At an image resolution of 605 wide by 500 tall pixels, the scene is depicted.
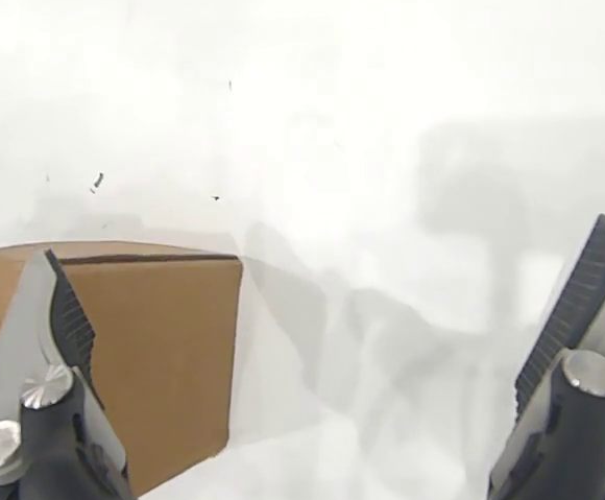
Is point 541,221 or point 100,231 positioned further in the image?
point 100,231

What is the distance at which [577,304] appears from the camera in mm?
85

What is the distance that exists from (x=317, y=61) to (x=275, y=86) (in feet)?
0.064

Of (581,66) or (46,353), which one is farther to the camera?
(581,66)

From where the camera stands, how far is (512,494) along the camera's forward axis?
0.068 meters

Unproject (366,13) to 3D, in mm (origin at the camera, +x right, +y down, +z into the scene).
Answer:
(26, -85, 172)

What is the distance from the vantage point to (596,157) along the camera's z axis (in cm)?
13.7

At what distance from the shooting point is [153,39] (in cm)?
22.5

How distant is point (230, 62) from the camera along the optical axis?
203mm

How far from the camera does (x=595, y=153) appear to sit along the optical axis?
13.8 centimetres

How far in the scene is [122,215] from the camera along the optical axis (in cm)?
23.4

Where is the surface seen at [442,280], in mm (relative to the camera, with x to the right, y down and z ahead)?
(48, 9, 160)

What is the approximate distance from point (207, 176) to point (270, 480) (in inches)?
4.81

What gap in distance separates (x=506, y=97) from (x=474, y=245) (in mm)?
46

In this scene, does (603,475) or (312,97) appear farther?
(312,97)

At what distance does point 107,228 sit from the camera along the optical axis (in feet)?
0.785

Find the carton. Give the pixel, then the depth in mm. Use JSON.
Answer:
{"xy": [169, 373], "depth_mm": 169}

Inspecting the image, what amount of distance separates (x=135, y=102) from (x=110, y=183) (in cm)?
4.0
